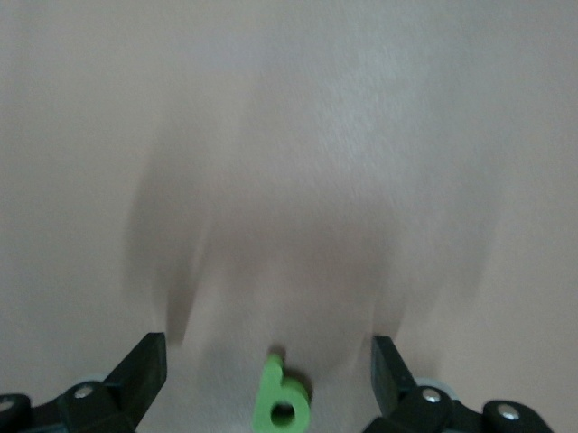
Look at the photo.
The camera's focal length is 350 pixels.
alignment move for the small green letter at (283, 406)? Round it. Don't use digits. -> One centimetre to the right / two centimetres down
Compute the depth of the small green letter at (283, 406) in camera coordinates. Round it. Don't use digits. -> Sixteen centimetres
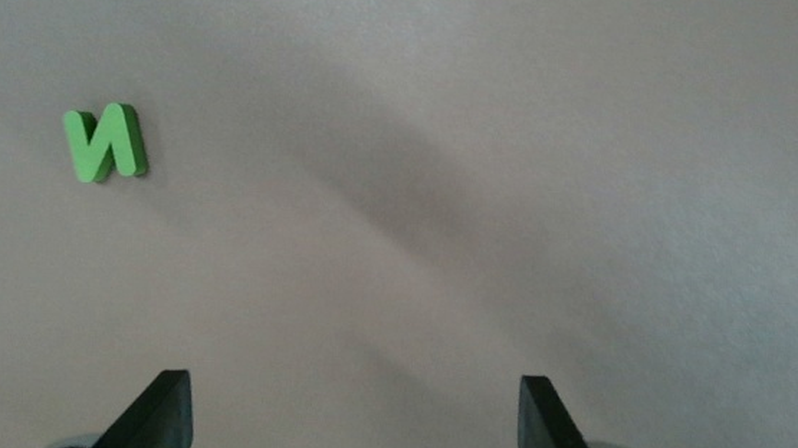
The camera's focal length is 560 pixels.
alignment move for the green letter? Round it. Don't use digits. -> Eleven centimetres to the left / eight centimetres up
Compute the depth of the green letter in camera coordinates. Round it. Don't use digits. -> Twenty-four centimetres
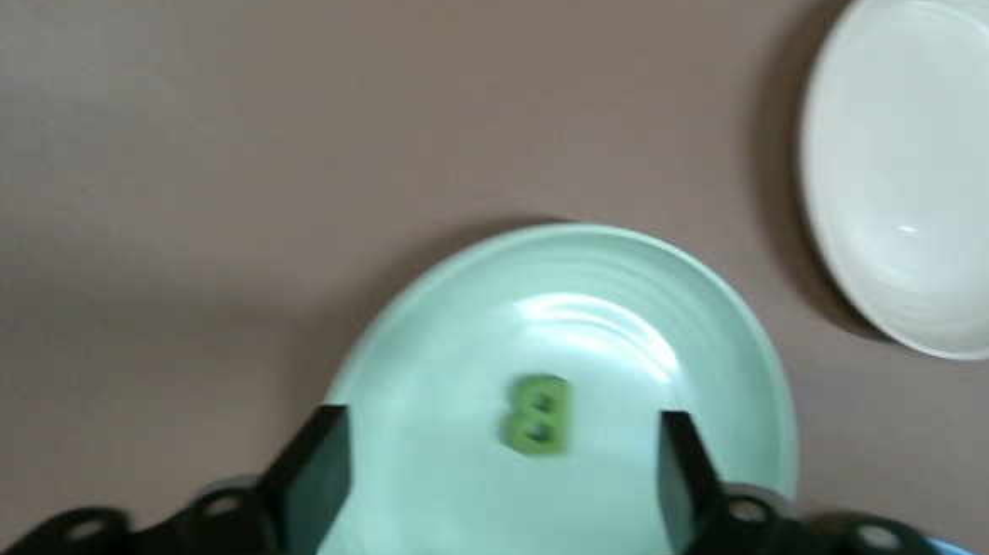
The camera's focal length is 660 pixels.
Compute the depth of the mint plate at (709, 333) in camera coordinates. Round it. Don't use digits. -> Twenty-eight centimetres
